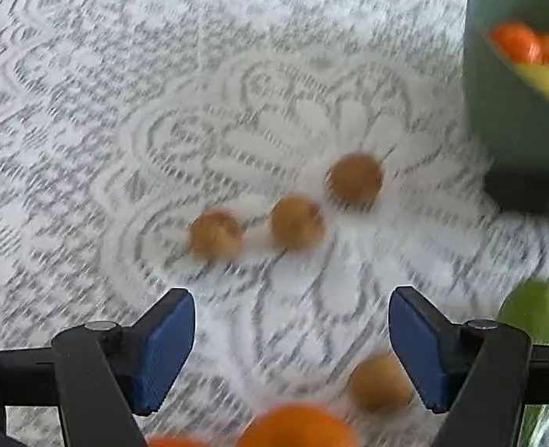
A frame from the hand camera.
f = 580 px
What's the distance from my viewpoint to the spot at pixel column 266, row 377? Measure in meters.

0.243 m

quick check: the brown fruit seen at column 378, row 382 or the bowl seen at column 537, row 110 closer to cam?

the brown fruit

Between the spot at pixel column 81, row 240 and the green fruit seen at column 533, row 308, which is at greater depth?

the spot at pixel column 81, row 240

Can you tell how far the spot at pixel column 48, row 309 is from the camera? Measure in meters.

0.250 m

